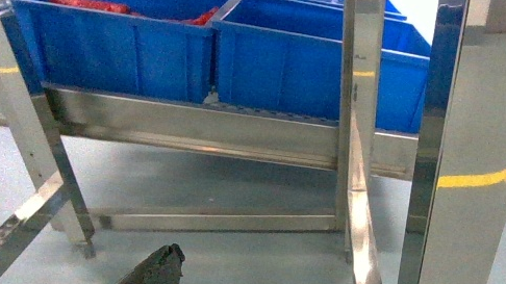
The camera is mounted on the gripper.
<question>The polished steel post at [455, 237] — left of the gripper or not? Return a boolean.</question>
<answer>False</answer>
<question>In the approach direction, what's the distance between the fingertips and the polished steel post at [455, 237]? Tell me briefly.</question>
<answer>The polished steel post at [455, 237]: 3.2 inches.</answer>
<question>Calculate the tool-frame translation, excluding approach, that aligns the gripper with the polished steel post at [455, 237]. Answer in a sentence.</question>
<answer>Shift 2.4 inches to the right and 2.4 inches down.</answer>
